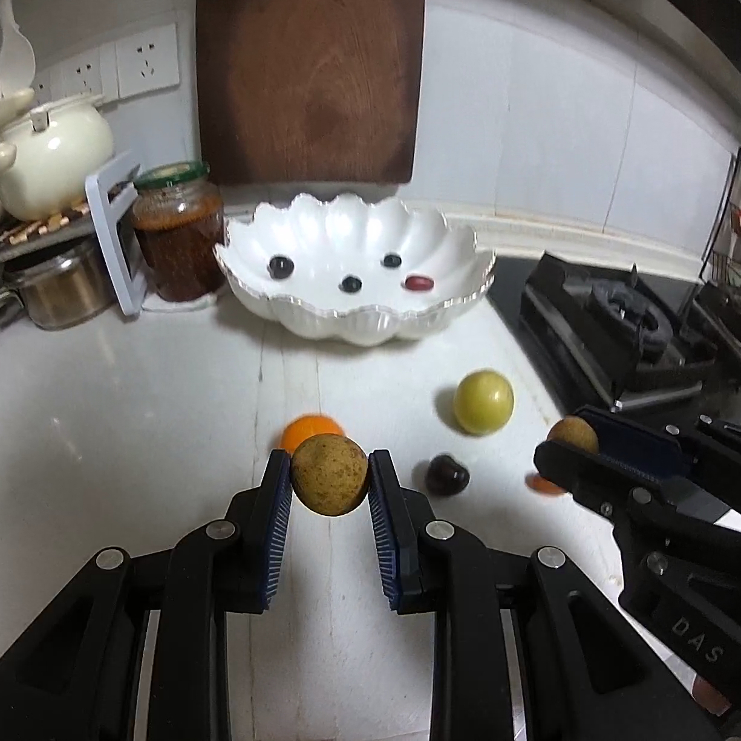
Q1. The brown speckled fruit width, in centimetres? A rough figure will do.
A1. 2 centimeters

